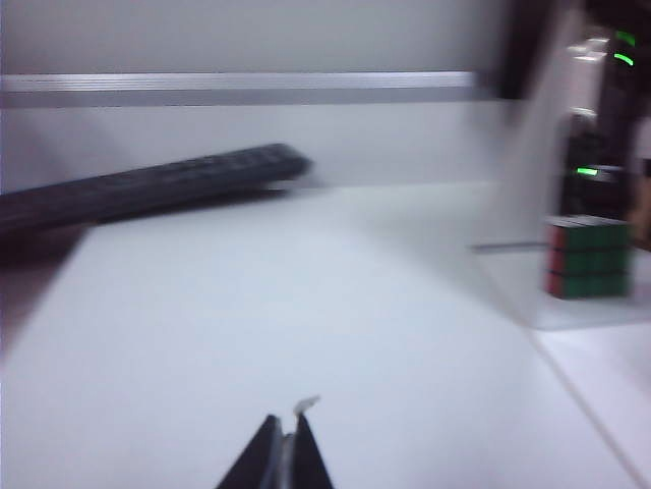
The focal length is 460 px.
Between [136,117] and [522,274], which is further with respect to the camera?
[136,117]

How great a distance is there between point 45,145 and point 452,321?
498 millimetres

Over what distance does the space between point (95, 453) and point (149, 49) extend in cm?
45.8

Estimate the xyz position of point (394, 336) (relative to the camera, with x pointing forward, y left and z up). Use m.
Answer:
(0.292, -0.038, -0.057)

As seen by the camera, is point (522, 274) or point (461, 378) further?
point (522, 274)

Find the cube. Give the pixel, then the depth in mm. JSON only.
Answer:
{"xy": [587, 256], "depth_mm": 341}

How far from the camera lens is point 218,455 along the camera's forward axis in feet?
0.697

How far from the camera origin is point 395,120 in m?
0.578

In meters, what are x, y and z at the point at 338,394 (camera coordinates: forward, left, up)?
(0.247, -0.002, -0.080)

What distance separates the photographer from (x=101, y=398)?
9.44 inches

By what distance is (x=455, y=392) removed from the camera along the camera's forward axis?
251 mm

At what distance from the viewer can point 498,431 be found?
0.750 ft

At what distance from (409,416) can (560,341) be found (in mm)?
119

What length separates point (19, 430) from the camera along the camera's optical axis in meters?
0.221

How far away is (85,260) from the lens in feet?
1.201

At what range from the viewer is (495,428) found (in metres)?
0.230

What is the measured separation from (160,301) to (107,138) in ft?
1.019

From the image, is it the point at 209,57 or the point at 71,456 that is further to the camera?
the point at 209,57
